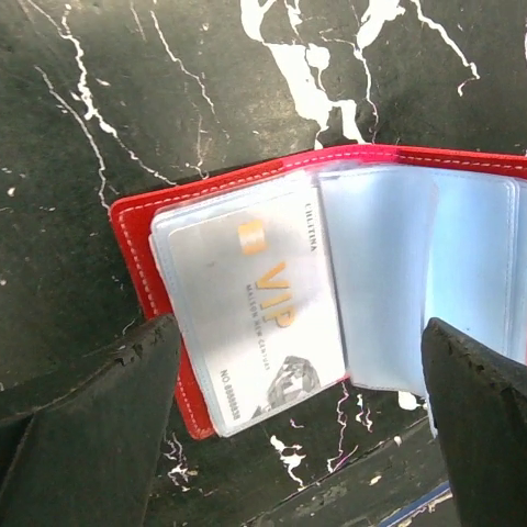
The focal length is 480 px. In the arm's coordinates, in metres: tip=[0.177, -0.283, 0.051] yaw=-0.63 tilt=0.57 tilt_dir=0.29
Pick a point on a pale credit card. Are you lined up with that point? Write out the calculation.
Pale credit card: pixel (251, 291)
Going straight down, the gripper lands at: (279, 296)
Offset right in the picture ≈ -0.010 m
Offset up in the picture ≈ 0.004 m
Picture right, in the arm's axes = (cos(yaw), sin(yaw)) = (cos(-0.63), sin(-0.63)) = (0.808, -0.589)
Picture up, in the arm's axes = (-sin(yaw), cos(yaw)) = (0.589, 0.808)
Move = offset right × picture right + offset up × picture up = -0.010 × (0.808, -0.589) + 0.004 × (0.589, 0.808) = (-0.006, 0.009) m
New position = tip + move = (0.177, -0.283) + (-0.006, 0.009) = (0.171, -0.274) m
Length of the move = √((-0.006)² + 0.009²) = 0.011 m
Lined up (within 0.02 m)? 0.011 < 0.02, so yes
